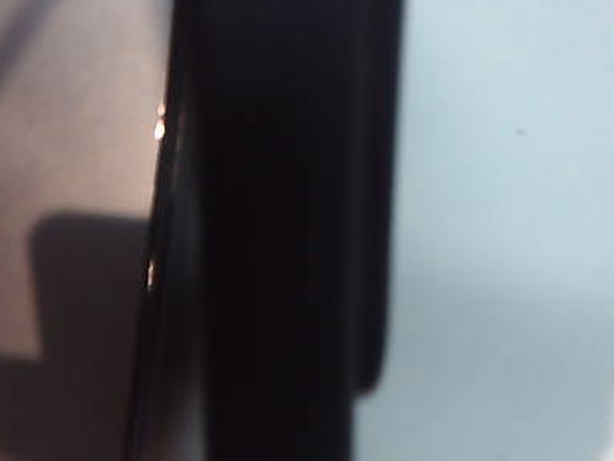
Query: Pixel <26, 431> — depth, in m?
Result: Maybe 0.128 meters.
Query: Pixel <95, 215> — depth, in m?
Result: Maybe 0.113 meters.
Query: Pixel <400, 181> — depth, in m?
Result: Maybe 0.124 meters.
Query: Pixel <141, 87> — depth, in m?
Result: Maybe 0.107 meters.
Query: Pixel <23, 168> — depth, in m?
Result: Maybe 0.114 meters.
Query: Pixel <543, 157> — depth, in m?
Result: Maybe 0.119 meters.
